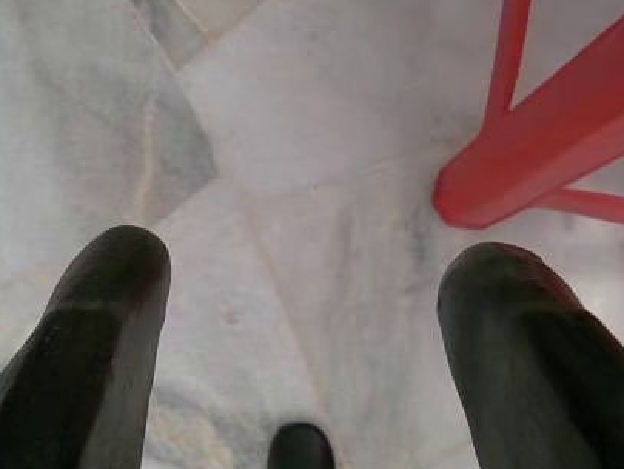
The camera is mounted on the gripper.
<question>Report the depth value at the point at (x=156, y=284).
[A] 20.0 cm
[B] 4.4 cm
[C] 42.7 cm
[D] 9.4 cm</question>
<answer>D</answer>
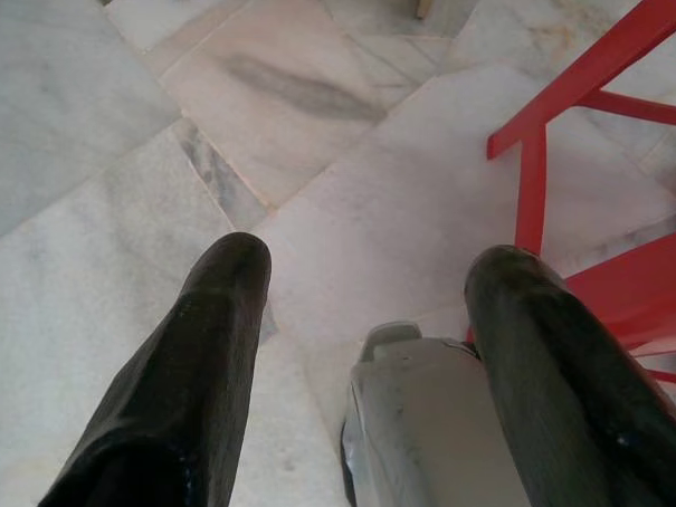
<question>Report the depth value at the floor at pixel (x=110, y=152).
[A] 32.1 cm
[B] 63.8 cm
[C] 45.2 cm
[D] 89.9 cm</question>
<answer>B</answer>
